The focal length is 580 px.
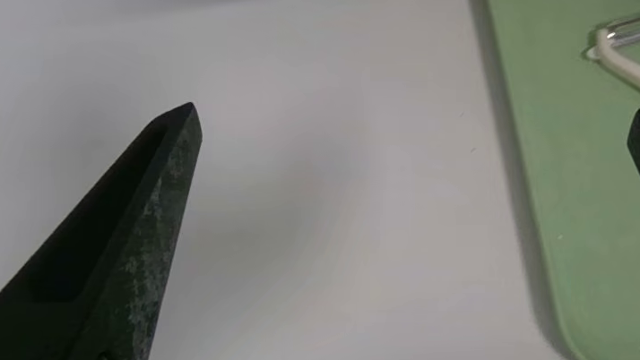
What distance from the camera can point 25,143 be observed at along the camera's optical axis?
32.4cm

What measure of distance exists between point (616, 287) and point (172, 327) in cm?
21.2

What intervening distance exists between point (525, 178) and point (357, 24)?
0.395ft

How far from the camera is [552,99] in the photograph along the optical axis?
0.282 metres

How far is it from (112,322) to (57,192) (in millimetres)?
257

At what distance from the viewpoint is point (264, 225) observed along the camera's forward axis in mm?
295

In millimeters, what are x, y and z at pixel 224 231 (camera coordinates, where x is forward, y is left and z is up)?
(298, 47, -25)

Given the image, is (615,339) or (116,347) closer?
(116,347)

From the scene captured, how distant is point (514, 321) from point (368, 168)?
0.332 feet

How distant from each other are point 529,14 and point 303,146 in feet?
0.453

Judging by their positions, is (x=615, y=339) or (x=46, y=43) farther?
(x=46, y=43)

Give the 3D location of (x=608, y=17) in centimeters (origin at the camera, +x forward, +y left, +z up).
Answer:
(28.6, -15.1, 8.5)

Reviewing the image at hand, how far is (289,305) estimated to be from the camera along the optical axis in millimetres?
286

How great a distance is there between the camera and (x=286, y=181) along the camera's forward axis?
0.977 ft

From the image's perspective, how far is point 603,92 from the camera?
279 millimetres

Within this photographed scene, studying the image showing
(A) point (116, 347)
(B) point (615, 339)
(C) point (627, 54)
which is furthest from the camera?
(C) point (627, 54)

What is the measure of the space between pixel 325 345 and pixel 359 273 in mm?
37

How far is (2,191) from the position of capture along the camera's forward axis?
320 millimetres

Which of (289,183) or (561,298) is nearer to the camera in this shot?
(561,298)

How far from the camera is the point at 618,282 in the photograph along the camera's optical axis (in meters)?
0.262

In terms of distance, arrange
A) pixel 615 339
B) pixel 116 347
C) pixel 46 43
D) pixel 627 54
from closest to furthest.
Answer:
pixel 116 347
pixel 615 339
pixel 627 54
pixel 46 43

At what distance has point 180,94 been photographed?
0.316 meters

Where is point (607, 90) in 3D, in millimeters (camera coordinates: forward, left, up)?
(279, -146, 45)
